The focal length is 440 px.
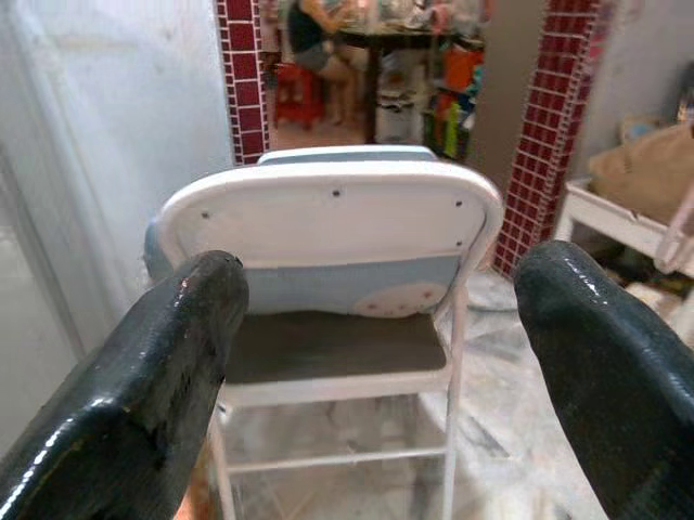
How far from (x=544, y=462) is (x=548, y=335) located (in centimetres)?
108.9

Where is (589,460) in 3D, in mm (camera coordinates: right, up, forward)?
(40, -35, 73)

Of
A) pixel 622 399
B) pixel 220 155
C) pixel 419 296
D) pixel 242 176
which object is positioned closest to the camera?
pixel 622 399

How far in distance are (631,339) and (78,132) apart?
97.1cm

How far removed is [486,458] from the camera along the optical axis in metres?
0.993

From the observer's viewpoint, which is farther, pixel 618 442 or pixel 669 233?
pixel 669 233

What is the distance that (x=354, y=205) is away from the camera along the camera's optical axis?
0.479 meters

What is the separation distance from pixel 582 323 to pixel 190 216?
455 millimetres

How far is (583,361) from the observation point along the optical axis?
0.074m

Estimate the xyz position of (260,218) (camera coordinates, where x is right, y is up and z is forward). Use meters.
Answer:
(-0.094, 0.039, 0.481)

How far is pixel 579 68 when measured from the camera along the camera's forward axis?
1.161m

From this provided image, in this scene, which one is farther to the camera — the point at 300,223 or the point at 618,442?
the point at 300,223

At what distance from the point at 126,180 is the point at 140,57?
9.31 inches

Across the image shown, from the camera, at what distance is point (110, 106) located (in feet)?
2.709

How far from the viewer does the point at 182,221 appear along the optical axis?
48.1cm

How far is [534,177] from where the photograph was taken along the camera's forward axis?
139.6 cm

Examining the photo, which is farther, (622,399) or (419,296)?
(419,296)

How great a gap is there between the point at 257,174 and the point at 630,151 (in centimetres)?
105.3

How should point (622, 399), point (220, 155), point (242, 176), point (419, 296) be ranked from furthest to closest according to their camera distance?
point (220, 155) > point (419, 296) > point (242, 176) > point (622, 399)

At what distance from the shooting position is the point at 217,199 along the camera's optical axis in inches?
18.08

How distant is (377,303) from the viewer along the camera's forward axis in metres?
0.696

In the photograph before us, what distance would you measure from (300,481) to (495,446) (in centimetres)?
45.2

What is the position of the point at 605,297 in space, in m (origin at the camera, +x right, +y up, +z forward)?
(0.043, -0.007, 0.073)
